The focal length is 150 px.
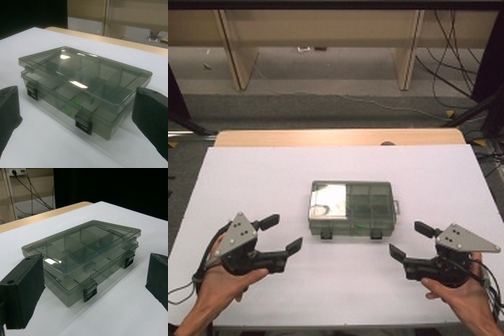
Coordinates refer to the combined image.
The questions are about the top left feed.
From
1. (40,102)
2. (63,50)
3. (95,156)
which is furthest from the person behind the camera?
(63,50)

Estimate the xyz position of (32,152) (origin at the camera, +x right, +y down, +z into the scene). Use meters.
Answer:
(-0.070, 0.093, 0.197)

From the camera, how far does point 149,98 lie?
3.07 inches

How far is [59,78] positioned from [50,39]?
1.123 feet

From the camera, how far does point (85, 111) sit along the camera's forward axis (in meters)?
0.209

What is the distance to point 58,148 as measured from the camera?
0.670ft

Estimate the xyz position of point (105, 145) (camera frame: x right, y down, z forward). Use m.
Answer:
(0.028, 0.084, 0.212)

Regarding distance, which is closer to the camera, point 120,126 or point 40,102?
point 120,126

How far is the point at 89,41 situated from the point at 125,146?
36.5cm

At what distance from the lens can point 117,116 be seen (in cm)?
19.9

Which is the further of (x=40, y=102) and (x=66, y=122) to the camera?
(x=40, y=102)

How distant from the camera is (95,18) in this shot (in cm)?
184.6

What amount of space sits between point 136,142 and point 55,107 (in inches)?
5.28

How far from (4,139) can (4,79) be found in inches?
11.82

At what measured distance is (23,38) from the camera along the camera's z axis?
53.3 centimetres

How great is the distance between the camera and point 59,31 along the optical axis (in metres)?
0.657

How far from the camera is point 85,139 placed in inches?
8.57
